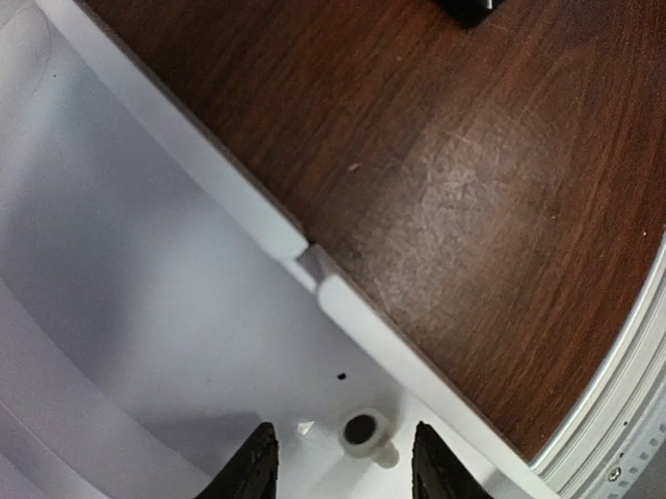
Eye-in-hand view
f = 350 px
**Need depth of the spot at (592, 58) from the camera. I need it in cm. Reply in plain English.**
The depth of the spot at (592, 58) is 9.6 centimetres.

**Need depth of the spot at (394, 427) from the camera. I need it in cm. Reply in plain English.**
The depth of the spot at (394, 427) is 10.4 centimetres.

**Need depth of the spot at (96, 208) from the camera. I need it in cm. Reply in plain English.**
The depth of the spot at (96, 208) is 8.0 centimetres.

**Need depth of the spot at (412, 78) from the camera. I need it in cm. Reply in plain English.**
The depth of the spot at (412, 78) is 8.9 centimetres.

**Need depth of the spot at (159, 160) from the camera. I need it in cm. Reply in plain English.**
The depth of the spot at (159, 160) is 8.0 centimetres.

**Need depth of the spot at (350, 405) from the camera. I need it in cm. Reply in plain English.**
The depth of the spot at (350, 405) is 10.0 centimetres.

